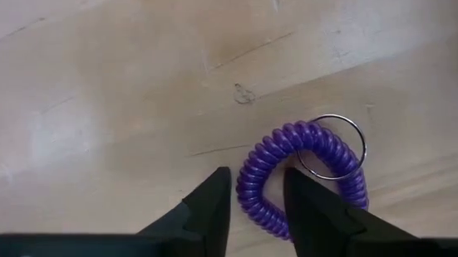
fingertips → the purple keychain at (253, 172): 20 millimeters
